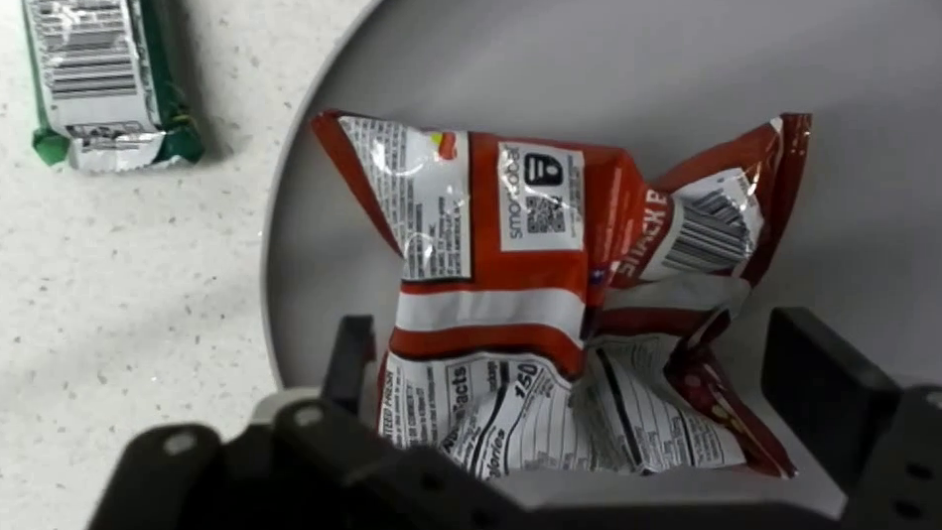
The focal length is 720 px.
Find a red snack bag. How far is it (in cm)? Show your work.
Location: (535, 344)
Endpoints: (532, 467), (554, 142)
Span in pixels = √((554 - 532)² + (467 - 142)²) = 326 px
Actual span ≈ 8.9 cm
Depth = focal length · actual span / span in pixels = 720 · 8.9 / 326 = 19.7 cm
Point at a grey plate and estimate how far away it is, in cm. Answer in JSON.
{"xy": [623, 27], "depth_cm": 23.4}
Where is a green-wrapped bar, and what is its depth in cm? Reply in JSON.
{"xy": [116, 124], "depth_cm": 21.4}
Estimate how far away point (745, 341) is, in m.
0.264
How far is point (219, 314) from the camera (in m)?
0.255
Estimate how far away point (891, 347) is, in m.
0.268
